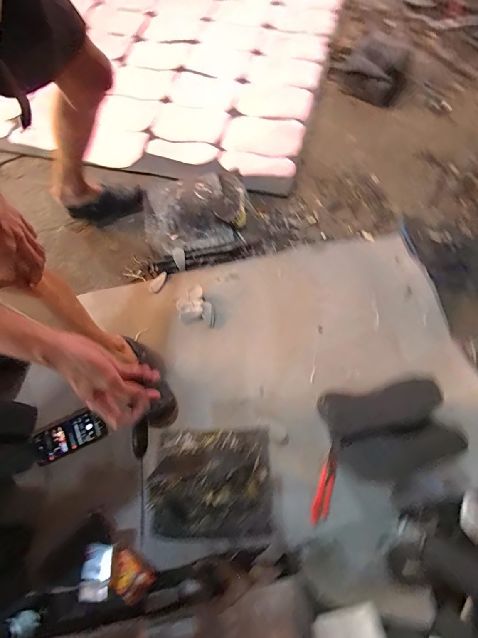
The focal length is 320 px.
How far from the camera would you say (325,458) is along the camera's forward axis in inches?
29.18

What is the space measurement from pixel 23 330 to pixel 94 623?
0.633 meters

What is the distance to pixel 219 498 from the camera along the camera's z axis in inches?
23.72

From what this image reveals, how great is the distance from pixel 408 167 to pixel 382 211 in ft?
0.735

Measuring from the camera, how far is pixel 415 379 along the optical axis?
2.600ft

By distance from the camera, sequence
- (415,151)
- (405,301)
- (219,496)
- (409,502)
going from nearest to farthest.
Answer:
1. (219,496)
2. (409,502)
3. (405,301)
4. (415,151)

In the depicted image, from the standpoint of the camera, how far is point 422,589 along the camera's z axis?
62.4 centimetres

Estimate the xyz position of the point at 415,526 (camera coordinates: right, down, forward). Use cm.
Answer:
(37.7, 44.3, 68.7)

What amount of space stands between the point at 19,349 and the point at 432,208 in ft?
3.929

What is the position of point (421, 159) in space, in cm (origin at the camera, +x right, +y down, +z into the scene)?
(65.1, -56.9, 114.5)

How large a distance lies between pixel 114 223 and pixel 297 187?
0.625 metres

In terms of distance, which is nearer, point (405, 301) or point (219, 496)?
point (219, 496)

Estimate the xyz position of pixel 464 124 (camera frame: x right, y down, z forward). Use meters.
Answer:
(0.897, -0.776, 1.280)

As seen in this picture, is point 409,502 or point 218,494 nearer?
point 218,494

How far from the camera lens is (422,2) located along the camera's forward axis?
4.971 feet

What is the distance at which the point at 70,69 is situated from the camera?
623 mm

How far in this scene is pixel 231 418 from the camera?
2.558 feet

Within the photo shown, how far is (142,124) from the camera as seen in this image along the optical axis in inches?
48.15

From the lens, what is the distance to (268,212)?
3.476 feet

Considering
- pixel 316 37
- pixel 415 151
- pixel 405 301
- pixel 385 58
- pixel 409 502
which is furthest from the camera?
pixel 316 37

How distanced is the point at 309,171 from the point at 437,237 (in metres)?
0.471

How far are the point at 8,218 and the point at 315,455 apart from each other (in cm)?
73.4

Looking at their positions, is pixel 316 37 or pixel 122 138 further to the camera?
pixel 316 37
